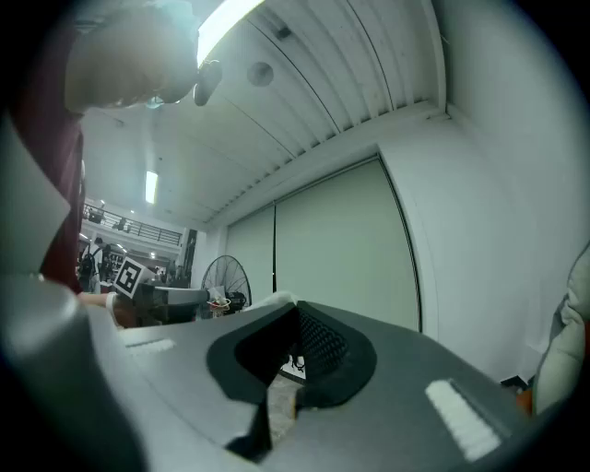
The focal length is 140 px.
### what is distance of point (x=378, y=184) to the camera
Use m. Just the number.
1.380

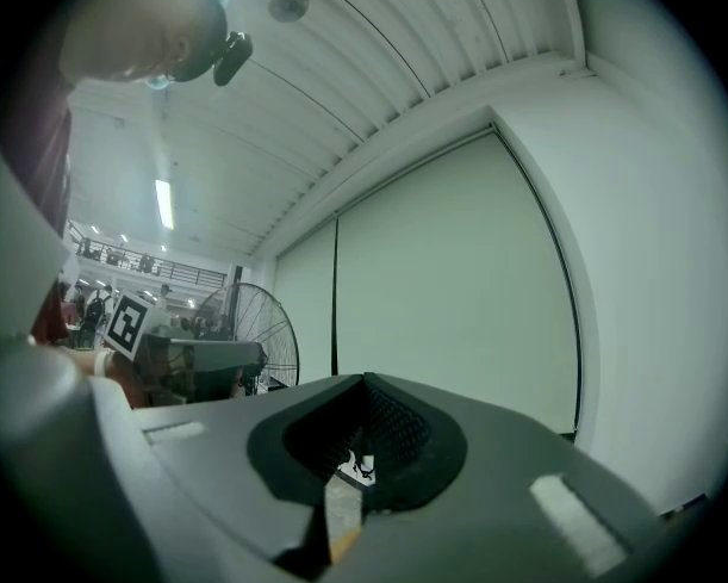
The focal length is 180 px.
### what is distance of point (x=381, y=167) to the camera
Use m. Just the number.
1.381

